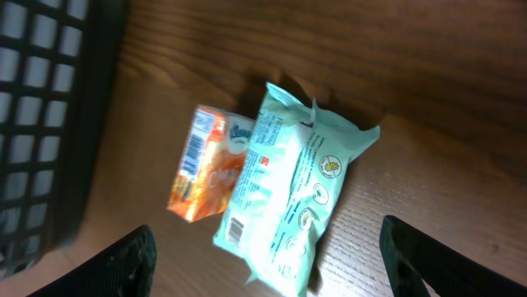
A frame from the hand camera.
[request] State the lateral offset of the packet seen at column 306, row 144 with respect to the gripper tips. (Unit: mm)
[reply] 27 millimetres to the right
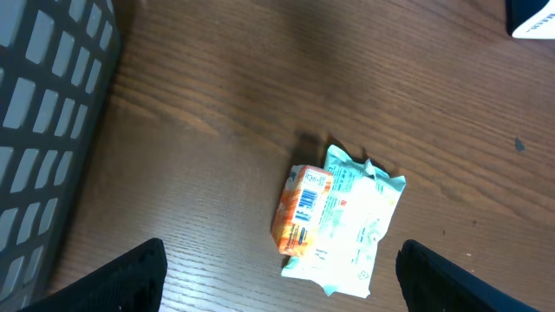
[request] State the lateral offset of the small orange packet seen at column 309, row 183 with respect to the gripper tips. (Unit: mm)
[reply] 25 millimetres to the right
